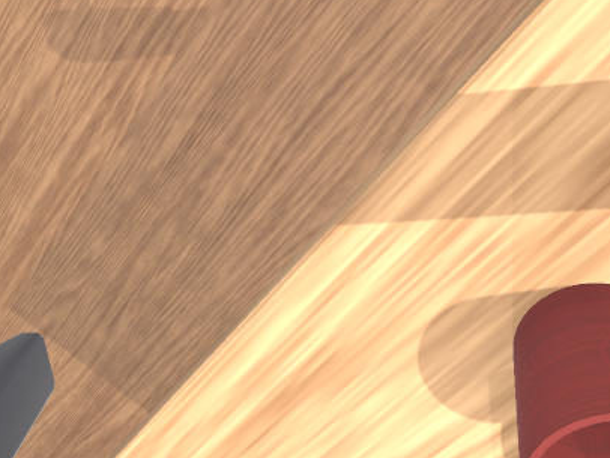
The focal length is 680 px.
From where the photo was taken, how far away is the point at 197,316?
5.042 feet

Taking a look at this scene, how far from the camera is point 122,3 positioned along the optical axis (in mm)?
1273

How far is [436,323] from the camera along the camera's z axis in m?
0.312

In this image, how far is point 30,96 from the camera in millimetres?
1403

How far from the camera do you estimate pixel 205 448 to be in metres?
0.381

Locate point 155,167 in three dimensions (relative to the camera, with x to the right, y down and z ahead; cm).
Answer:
(-30.5, -12.6, 140.2)

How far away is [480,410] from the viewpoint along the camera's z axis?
327mm

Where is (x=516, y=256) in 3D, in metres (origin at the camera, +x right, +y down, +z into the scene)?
(0.091, 0.012, 0.289)

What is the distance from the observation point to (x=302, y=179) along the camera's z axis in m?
1.334

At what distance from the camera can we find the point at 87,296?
1588 millimetres

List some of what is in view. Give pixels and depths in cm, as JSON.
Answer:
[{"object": "mug", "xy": [597, 380], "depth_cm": 22.9}]
